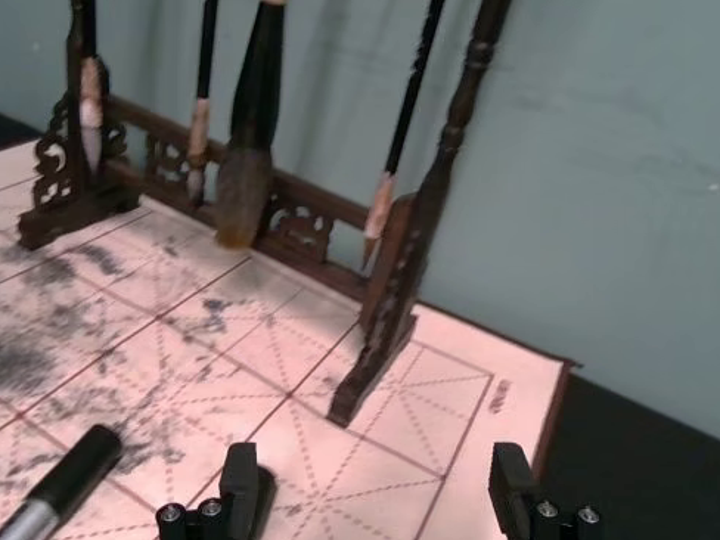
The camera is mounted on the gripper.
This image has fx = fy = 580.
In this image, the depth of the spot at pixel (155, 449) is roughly 0.29 m.
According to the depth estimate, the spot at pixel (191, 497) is 0.27 m from the camera.
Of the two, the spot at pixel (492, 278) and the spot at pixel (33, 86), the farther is the spot at pixel (33, 86).
